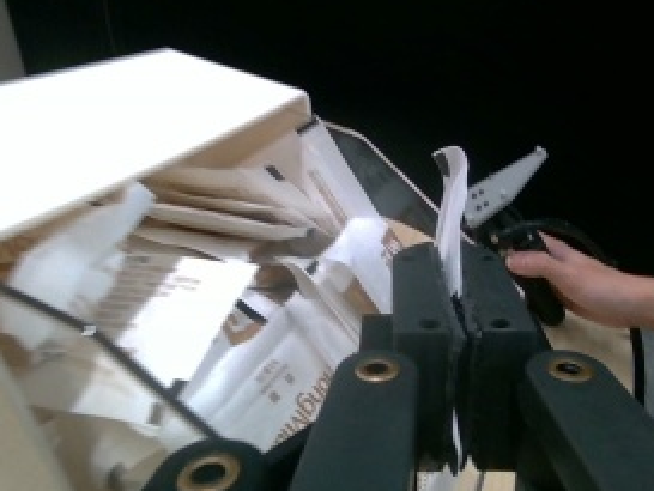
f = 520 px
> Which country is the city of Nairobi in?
Nairobi is in Kenya.
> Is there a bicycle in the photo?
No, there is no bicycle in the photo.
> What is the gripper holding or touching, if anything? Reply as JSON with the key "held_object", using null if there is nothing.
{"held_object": "thin white strip or packet"}
> How far does the camera sit from the box at [65, 135], in centimetres?
Maybe 14.8 cm.
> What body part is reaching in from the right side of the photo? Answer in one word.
Hand
